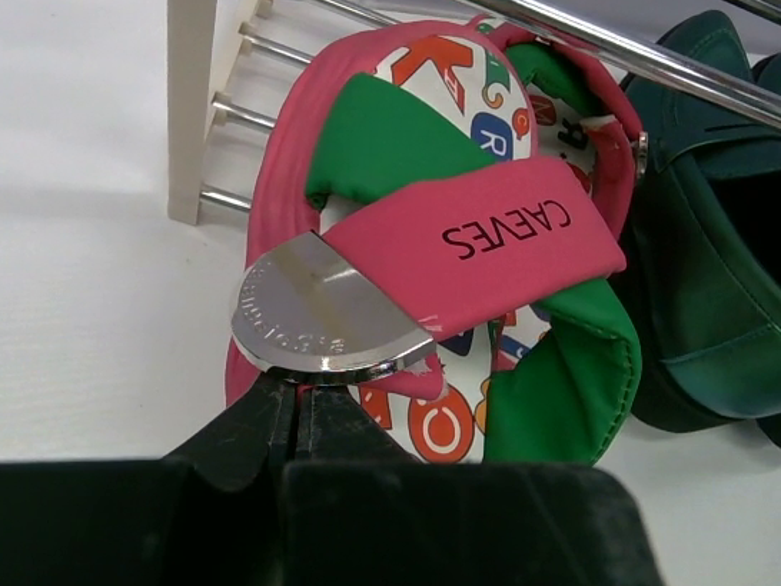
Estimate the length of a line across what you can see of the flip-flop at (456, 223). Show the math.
True size ≈ 13.3 cm
Endpoints: (292, 90), (638, 372)
Size in the image = √((638 - 292)² + (372 - 90)²) = 446 px
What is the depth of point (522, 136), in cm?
21.6
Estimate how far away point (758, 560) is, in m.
0.334
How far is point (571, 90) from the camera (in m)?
0.278
